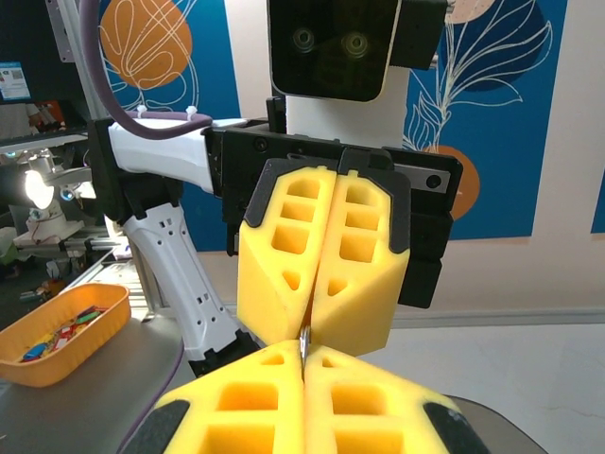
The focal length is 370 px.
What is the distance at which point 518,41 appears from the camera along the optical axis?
593mm

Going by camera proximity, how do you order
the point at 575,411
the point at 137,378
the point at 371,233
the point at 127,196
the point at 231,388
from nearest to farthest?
the point at 231,388, the point at 371,233, the point at 127,196, the point at 575,411, the point at 137,378

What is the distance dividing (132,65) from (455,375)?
2.495 ft

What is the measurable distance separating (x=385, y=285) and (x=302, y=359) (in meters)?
0.033

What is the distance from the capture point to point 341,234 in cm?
11.0

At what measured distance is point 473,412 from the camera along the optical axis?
0.520 meters

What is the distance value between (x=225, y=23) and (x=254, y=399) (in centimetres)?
67.6

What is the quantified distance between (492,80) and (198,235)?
61.5 cm

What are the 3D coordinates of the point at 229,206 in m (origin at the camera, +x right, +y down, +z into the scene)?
(-0.032, -0.009, 0.167)

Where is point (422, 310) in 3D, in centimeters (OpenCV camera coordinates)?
(25.7, 17.7, 78.5)

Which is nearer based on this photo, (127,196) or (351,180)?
(351,180)

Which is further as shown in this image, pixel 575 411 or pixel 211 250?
pixel 211 250

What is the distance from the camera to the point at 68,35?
0.625m

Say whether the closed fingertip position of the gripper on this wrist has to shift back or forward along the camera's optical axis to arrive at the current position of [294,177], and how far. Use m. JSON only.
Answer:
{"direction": "forward", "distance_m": 0.034}

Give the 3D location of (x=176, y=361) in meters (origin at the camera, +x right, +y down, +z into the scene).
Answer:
(-0.224, 0.242, 0.665)

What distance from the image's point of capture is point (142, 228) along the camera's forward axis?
1.431 ft

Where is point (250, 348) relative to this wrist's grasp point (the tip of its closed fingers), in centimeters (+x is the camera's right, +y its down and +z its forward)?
(-6.7, 12.3, 38.6)

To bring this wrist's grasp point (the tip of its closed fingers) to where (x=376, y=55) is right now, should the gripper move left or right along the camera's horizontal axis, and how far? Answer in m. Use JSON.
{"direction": "right", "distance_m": 0.024}

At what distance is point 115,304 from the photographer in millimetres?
737

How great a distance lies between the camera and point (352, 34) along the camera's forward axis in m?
0.122

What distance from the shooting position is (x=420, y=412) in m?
0.061

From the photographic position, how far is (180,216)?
469mm

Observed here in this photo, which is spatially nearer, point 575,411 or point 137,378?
point 575,411

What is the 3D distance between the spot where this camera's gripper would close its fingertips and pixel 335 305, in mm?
16

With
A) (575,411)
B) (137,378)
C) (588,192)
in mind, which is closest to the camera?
(575,411)

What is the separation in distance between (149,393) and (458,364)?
0.506 metres

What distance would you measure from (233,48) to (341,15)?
58.4cm
